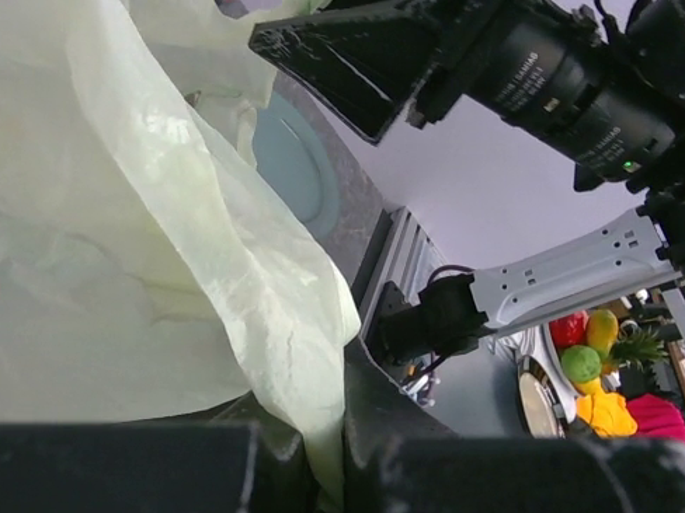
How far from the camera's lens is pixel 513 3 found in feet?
0.755

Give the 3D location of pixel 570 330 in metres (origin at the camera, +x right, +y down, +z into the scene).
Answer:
(0.497, 0.161, 1.201)

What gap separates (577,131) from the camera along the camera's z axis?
0.275 metres

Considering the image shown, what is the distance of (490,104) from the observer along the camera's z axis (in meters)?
0.277

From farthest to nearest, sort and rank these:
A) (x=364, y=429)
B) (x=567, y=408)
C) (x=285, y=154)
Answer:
(x=567, y=408), (x=285, y=154), (x=364, y=429)

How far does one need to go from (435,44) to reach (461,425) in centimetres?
67.1

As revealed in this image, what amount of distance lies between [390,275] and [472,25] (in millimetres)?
599

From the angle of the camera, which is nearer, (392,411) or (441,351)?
(392,411)

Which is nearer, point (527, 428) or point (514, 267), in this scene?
point (514, 267)

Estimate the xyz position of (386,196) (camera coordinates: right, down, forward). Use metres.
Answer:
(0.075, -0.102, 0.944)

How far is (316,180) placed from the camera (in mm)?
739

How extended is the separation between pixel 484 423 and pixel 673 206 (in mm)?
473

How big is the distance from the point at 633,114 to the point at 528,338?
35.20 inches

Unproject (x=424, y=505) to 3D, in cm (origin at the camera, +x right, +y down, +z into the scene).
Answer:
(0.5, 1.4, 3.1)

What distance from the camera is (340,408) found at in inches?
3.44

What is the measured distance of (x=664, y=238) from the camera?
20.75 inches

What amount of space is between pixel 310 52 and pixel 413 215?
0.719 m

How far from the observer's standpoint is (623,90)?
266 millimetres

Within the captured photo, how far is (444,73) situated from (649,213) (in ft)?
1.232

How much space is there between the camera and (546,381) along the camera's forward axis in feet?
3.584

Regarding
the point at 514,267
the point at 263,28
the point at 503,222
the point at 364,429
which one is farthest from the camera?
the point at 503,222

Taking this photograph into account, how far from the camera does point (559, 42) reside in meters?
0.257
